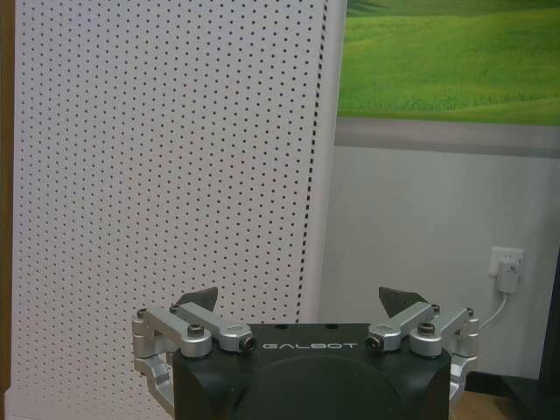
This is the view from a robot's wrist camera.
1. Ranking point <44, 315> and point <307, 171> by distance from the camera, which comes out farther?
Point <44, 315>
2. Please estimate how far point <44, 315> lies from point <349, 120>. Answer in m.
Roughly 0.875 m
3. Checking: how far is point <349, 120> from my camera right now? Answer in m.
Roughly 1.015 m
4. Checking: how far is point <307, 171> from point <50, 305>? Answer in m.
Roughly 0.510 m
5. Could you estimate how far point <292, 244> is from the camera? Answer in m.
Roughly 0.530 m
